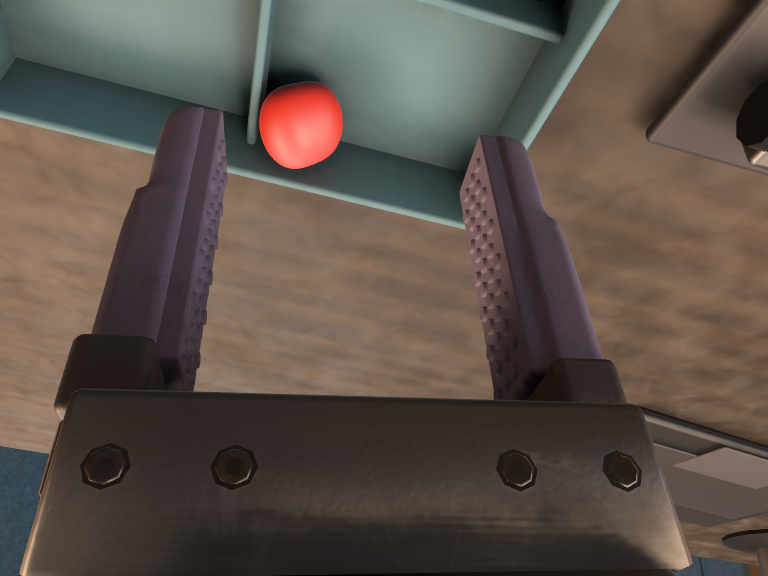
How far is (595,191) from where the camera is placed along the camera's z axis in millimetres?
373

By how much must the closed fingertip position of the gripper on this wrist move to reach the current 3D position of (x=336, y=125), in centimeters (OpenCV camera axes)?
(-1.6, -5.2, 17.3)

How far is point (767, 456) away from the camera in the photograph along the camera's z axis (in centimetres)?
65.4

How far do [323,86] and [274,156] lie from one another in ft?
0.137

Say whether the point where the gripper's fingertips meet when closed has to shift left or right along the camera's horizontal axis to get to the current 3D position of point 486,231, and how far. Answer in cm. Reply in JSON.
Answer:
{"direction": "right", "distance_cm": 2.6}

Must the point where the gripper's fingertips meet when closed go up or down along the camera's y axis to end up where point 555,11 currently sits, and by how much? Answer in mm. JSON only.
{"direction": "up", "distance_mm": 93}

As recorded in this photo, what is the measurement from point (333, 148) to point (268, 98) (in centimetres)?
4.0

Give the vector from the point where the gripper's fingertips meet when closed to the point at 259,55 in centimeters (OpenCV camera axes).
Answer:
(-5.0, -7.8, 15.1)

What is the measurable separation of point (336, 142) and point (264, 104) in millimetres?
39

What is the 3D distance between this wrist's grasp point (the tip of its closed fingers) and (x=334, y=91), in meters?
0.204

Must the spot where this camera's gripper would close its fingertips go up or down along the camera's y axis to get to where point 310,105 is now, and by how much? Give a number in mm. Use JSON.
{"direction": "up", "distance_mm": 59}

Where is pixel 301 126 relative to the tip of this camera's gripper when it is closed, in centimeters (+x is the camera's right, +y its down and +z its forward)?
(-3.2, -4.9, 16.3)

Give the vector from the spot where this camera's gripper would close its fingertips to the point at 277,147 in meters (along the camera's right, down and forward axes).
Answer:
(-0.045, -0.040, 0.170)

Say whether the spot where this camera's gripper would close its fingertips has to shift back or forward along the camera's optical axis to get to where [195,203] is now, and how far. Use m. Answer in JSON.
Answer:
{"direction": "back", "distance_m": 0.026}

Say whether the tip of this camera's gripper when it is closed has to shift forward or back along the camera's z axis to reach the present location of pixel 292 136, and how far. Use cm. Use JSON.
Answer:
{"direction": "forward", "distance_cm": 16.4}

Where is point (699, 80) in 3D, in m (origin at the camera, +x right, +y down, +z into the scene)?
(0.149, -0.098, 0.289)

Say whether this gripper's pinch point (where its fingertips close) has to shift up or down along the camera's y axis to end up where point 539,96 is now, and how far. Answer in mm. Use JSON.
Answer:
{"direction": "up", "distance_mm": 58}

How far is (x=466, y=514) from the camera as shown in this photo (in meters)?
0.066

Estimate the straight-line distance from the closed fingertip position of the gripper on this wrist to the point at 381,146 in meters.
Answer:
0.223

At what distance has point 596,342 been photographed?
3.77 inches
